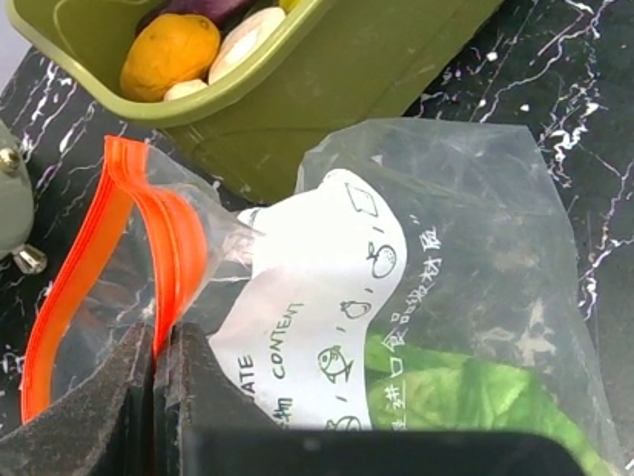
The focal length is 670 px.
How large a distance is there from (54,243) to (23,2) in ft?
0.69

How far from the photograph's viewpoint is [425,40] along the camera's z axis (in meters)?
0.41

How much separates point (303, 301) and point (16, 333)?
0.47 m

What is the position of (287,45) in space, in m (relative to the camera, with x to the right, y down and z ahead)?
(-0.015, -0.093, 0.326)

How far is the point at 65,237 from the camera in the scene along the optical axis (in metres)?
0.57

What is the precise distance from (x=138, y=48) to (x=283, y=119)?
0.20 metres

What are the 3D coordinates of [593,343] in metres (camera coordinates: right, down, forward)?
(0.142, 0.056, 0.378)

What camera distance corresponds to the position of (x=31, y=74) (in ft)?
2.27

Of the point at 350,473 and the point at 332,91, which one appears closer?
the point at 350,473

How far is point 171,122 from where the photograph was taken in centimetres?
32.9

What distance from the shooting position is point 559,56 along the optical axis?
1.492ft

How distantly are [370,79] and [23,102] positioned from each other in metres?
0.45

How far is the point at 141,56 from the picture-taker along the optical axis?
49.9 cm

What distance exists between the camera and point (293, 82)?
1.157 ft

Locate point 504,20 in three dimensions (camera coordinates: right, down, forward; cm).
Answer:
(12.3, -14.6, 48.2)

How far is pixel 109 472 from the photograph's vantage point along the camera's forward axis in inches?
2.95

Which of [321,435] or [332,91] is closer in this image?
[321,435]

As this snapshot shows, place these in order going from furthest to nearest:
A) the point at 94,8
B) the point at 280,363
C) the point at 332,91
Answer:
the point at 94,8 > the point at 332,91 > the point at 280,363

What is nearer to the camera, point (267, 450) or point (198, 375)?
point (267, 450)

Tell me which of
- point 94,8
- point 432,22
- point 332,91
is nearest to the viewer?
point 332,91

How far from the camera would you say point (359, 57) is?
0.38 metres

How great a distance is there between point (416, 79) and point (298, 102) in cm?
10.2
